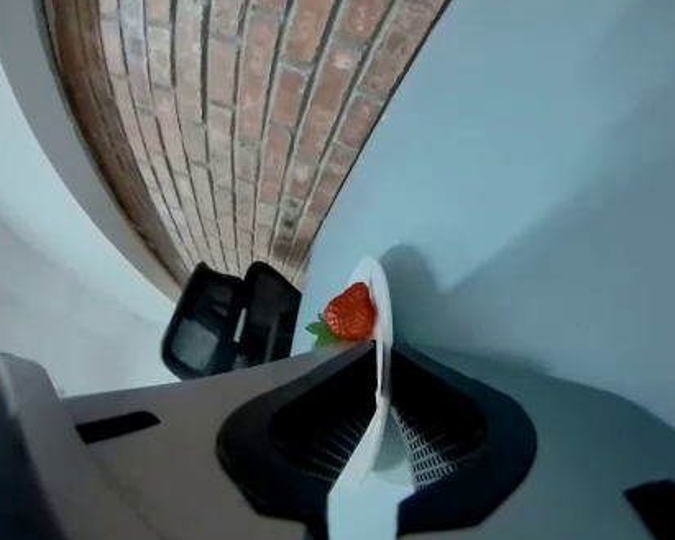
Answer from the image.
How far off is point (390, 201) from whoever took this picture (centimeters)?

roughly 21.5 centimeters

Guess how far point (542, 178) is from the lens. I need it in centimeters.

roughly 6.7 centimeters

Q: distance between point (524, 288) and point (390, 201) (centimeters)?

roughly 16.1 centimeters

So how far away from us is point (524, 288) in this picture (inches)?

roughly 2.8 inches

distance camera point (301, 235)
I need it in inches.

roughly 27.9 inches

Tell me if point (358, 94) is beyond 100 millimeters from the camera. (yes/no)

yes

